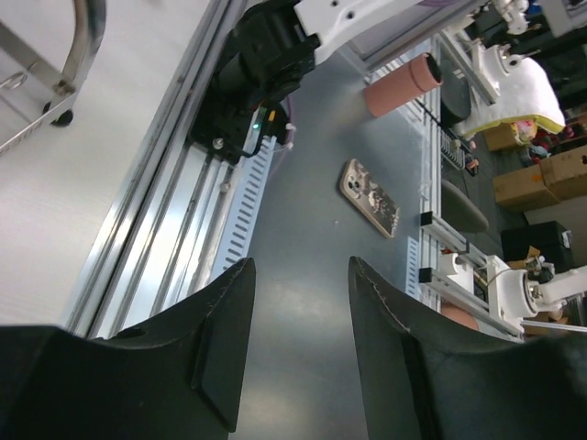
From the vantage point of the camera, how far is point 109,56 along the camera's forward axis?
1.245 feet

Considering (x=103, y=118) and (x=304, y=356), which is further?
(x=304, y=356)

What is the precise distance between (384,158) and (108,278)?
539mm

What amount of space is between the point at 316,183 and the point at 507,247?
10.782 ft

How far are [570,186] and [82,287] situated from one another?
3886 millimetres

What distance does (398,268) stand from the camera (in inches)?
25.58

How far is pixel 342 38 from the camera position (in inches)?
14.55

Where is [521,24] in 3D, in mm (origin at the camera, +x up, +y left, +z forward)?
(577, -656, 1041)

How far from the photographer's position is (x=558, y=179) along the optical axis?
3108 mm

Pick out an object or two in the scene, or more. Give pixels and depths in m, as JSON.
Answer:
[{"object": "phone", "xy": [370, 196], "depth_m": 0.619}]

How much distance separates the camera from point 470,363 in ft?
0.144

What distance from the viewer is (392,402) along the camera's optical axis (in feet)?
0.257

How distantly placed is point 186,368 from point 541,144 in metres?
5.347

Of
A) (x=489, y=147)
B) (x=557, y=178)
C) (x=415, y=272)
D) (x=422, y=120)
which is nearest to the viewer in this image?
(x=415, y=272)

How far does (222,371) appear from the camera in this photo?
93 millimetres

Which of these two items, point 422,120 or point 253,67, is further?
point 422,120

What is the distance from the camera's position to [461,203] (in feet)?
3.076

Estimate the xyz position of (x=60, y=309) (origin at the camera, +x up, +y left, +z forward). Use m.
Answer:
(-0.075, 0.201, 0.301)
